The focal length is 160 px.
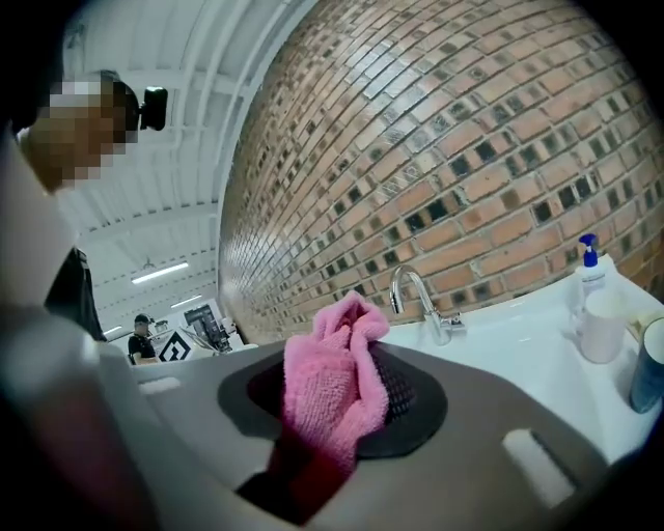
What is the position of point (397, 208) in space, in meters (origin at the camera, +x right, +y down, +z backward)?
(0.179, -0.151, -0.412)

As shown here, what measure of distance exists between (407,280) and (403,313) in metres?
0.125

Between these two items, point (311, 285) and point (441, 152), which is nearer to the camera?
point (441, 152)

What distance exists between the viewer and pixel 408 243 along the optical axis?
42.1 centimetres

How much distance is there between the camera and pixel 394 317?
0.518 m

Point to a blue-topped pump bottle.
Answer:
[589, 273]

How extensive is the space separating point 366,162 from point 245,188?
1.015 m

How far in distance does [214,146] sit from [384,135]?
1858mm

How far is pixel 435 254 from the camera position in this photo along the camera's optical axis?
0.382 meters

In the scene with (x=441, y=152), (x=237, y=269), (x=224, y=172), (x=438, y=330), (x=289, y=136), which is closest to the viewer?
(x=441, y=152)

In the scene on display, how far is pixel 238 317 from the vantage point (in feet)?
9.011

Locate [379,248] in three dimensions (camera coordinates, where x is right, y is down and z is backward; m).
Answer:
(0.143, -0.046, -0.490)

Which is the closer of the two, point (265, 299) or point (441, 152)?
point (441, 152)

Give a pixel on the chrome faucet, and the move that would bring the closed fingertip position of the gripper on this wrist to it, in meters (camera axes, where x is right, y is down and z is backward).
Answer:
(437, 329), offset (0.271, 0.118, -0.237)

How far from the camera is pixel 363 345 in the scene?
0.277 feet

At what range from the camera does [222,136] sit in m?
0.927

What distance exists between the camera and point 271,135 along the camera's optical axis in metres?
0.678

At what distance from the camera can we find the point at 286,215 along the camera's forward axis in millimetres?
764

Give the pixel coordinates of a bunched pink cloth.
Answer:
[333, 390]

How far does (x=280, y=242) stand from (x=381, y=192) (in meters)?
0.637
